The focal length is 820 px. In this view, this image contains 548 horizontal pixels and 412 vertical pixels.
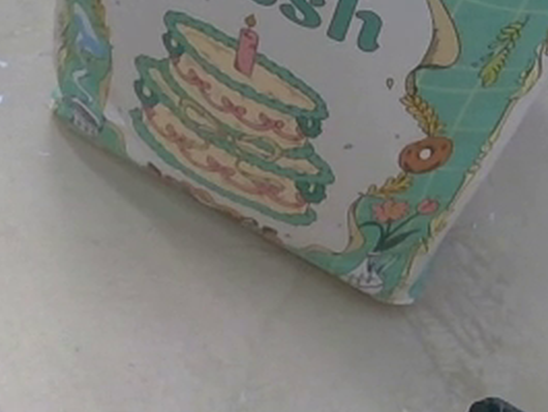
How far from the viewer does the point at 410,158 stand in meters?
0.30

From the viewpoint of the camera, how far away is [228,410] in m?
0.37

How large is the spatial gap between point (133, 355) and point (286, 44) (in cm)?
16.6

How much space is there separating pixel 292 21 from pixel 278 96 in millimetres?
34

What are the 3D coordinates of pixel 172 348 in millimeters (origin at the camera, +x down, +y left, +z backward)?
(67, 48, -375)

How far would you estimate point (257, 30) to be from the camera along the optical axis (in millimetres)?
280

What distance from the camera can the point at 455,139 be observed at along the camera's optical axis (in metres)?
0.29

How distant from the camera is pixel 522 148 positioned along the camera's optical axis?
467mm

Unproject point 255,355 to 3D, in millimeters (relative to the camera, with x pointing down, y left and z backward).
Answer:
(71, 9, -382)

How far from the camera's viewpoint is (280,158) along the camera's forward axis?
1.063 feet

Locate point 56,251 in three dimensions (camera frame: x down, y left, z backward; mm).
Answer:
(22, 104, -385)

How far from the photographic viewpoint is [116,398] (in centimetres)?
35.9

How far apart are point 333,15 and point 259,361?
179mm

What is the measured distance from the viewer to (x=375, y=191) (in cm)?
32.3

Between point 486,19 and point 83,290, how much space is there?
220 mm

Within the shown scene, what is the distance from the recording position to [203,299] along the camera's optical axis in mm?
389

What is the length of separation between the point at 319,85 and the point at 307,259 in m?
0.12

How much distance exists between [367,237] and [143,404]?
0.411ft
